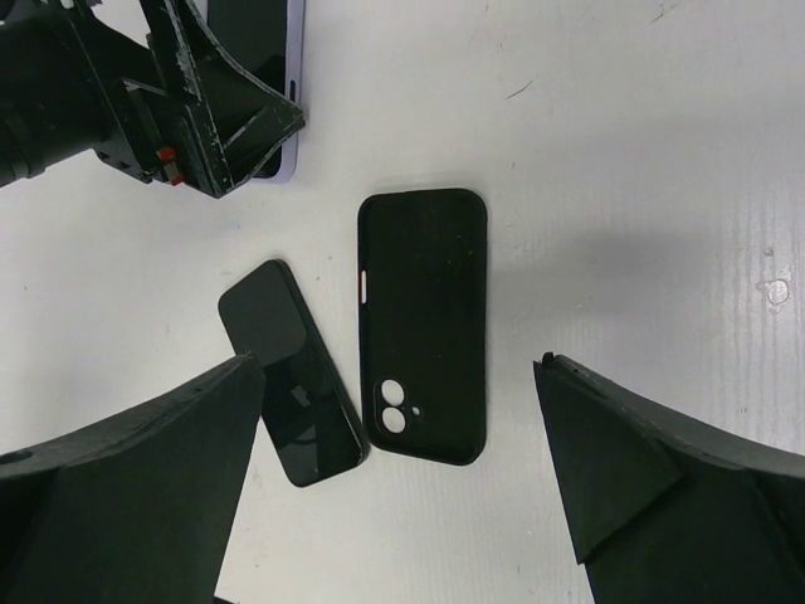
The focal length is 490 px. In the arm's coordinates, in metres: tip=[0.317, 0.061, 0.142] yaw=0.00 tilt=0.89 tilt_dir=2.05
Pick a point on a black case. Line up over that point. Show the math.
Black case: at (420, 238)
Spot straight below the gripper: (517, 315)
Error right in the image ≈ -0.054 m
Error up in the image ≈ 0.040 m
Image right, in the arm's axes = (cos(yaw), sin(yaw)) = (cos(0.00), sin(0.00)) = (1.000, 0.000)
Image up, in the arm's axes = (-sin(yaw), cos(yaw)) = (0.000, 1.000)
Move = error right × image right + error up × image up = -0.054 × (1.000, 0.000) + 0.040 × (0.000, 1.000) = (-0.054, 0.040) m
New position = tip + move = (0.317, 0.061) + (-0.054, 0.040) = (0.263, 0.101) m
Distance to move = √((-0.054)² + 0.040²) = 0.067 m
Lined up already (within 0.02 m)? 0.067 ≥ 0.02, so no
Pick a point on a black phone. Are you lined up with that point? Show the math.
Black phone: at (311, 420)
Spot straight below the gripper: (517, 315)
Error right in the image ≈ -0.132 m
Error up in the image ≈ -0.077 m
Image right, in the arm's axes = (cos(yaw), sin(yaw)) = (cos(0.00), sin(0.00)) = (1.000, 0.000)
Image up, in the arm's axes = (-sin(yaw), cos(yaw)) = (0.000, 1.000)
Move = error right × image right + error up × image up = -0.132 × (1.000, 0.000) + (-0.077) × (0.000, 1.000) = (-0.132, -0.077) m
New position = tip + move = (0.317, 0.061) + (-0.132, -0.077) = (0.185, -0.016) m
Distance to move = √((-0.132)² + (-0.077)²) = 0.153 m
Lined up (within 0.02 m)? 0.153 ≥ 0.02, so no
